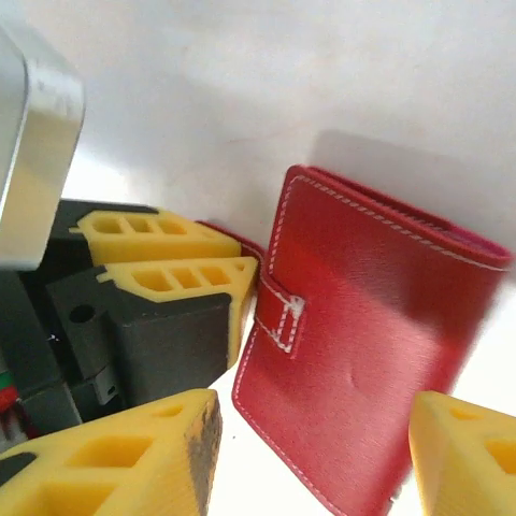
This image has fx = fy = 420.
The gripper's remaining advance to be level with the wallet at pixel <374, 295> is 0.036m.
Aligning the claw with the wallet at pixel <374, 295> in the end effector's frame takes 0.017m right and 0.007m up.
